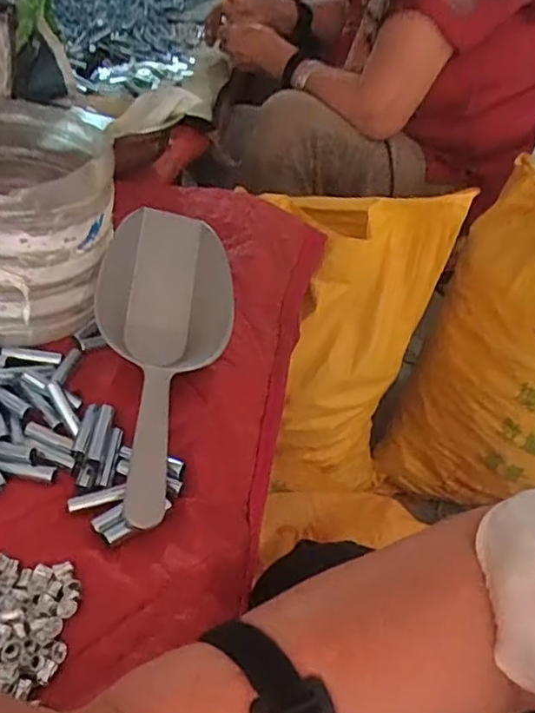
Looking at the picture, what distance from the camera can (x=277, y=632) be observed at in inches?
11.23

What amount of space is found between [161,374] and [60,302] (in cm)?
10.0

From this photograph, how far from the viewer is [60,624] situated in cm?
33.0

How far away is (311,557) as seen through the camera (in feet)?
1.38

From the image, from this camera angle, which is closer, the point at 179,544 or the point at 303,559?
the point at 179,544

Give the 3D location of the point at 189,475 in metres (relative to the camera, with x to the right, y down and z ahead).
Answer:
(-0.053, 0.082, 0.422)

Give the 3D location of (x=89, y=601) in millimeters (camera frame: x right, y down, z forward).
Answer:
(-102, 140, 345)

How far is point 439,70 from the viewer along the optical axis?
94.1 cm

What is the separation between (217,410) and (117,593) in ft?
0.55

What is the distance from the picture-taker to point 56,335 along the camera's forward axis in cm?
48.1

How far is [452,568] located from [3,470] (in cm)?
28.9

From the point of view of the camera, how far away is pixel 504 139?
106.8 cm

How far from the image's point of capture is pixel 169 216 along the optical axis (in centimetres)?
55.1

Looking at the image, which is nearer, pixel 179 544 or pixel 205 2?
pixel 179 544

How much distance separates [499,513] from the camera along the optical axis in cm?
32.1

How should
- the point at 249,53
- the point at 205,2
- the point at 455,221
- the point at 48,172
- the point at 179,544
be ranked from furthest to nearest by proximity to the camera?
the point at 205,2 > the point at 249,53 > the point at 455,221 > the point at 48,172 > the point at 179,544

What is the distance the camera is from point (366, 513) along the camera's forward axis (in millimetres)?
790

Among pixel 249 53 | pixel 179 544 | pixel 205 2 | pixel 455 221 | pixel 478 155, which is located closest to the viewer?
pixel 179 544

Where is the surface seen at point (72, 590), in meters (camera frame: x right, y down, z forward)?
(-0.112, 0.134, 0.347)

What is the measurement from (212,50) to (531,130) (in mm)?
556

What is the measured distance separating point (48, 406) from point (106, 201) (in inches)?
6.25

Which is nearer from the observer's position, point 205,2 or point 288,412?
point 288,412

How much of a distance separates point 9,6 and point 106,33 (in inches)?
16.09
